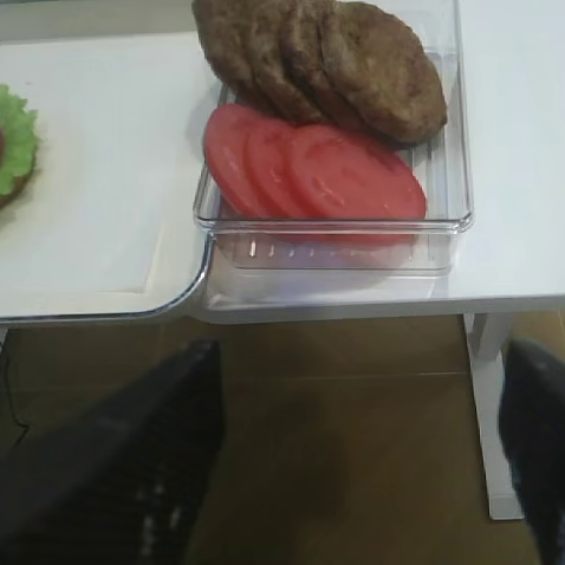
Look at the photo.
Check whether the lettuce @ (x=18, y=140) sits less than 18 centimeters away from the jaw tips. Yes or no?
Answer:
No
